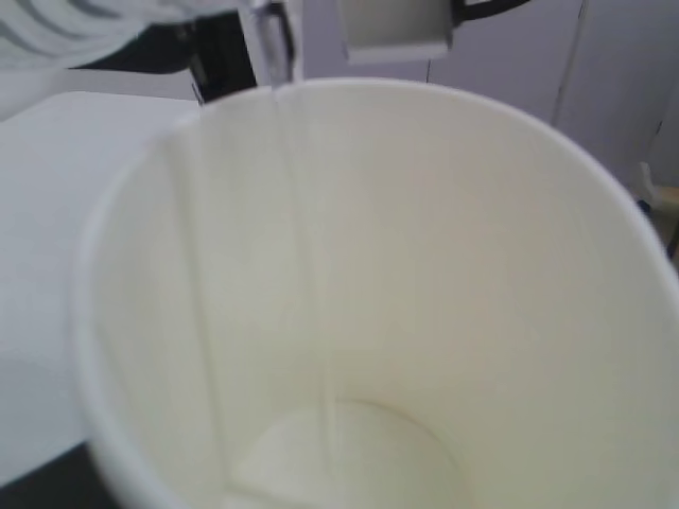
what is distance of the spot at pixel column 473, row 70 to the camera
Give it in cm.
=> Around 150.4 centimeters
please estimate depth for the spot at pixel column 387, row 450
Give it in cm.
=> Around 20.7 centimeters
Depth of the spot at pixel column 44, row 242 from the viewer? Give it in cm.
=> Around 38.4 centimeters
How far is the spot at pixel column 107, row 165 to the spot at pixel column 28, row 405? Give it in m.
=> Around 0.278 meters
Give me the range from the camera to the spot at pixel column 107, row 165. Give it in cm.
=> Around 48.9 centimeters
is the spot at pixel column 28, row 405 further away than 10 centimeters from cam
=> Yes
